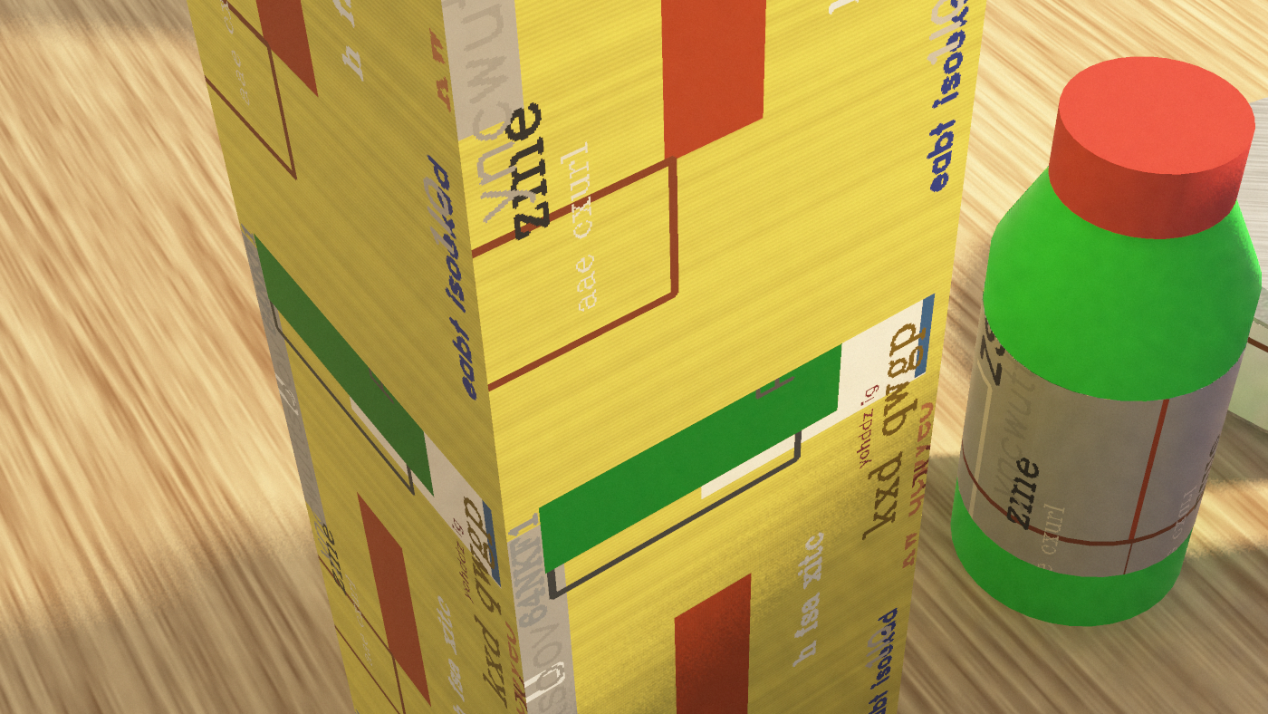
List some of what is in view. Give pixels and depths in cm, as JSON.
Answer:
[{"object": "bottle", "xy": [1109, 346], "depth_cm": 29.6}]

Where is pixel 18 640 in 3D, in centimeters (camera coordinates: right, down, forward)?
(-11.7, 5.4, 35.1)

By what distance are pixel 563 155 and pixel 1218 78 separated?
0.156 m

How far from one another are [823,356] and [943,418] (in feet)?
0.542

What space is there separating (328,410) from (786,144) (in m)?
0.085

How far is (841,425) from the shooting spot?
23.8 cm

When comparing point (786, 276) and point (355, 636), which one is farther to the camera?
point (355, 636)

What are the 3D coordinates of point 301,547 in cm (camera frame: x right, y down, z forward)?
(-6.6, 3.8, 36.5)

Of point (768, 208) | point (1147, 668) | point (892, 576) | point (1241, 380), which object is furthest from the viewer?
point (1241, 380)

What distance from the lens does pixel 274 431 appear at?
38.8 centimetres

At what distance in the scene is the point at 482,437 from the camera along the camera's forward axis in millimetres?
200

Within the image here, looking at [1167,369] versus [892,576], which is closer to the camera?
[892,576]

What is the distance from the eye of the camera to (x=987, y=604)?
0.351m

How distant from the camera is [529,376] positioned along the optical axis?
19.4 centimetres

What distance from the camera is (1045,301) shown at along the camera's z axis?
0.985ft

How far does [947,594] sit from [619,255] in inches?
7.13

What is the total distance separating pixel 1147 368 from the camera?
0.977 feet

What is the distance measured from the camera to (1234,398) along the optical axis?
37.4cm
